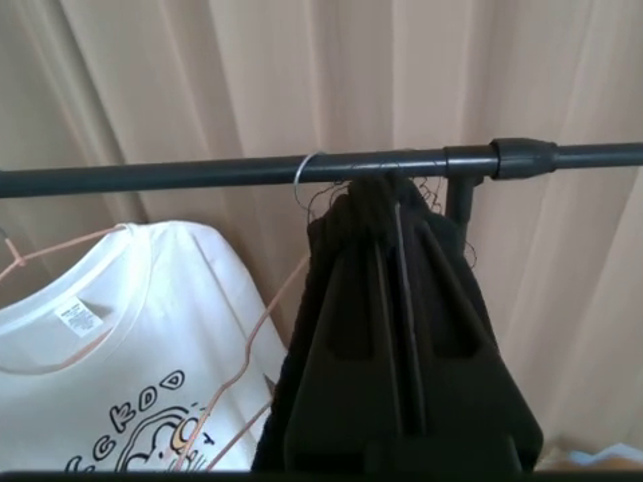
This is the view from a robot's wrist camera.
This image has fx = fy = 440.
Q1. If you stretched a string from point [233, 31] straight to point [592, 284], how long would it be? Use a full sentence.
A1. A straight line from point [233, 31] to point [592, 284] would be 74 centimeters long.

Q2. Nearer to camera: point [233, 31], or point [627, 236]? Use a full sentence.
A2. Looking at point [233, 31] and point [627, 236], the camera sits closer to point [233, 31].

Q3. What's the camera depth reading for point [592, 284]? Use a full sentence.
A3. Seen from the camera, point [592, 284] lies at a depth of 78 centimeters.

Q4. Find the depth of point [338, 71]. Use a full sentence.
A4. The scene depth at point [338, 71] is 59 centimeters.

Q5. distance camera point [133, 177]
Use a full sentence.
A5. From the viewpoint of this photo, point [133, 177] is 36 centimeters away.

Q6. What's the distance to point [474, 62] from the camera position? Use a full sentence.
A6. The camera sees point [474, 62] at a depth of 59 centimeters.

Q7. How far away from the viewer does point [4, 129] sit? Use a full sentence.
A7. The distance from the camera to point [4, 129] comes out to 64 centimeters.

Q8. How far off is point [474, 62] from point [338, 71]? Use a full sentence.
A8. The real-world distance between point [338, 71] and point [474, 62] is approximately 19 centimeters.

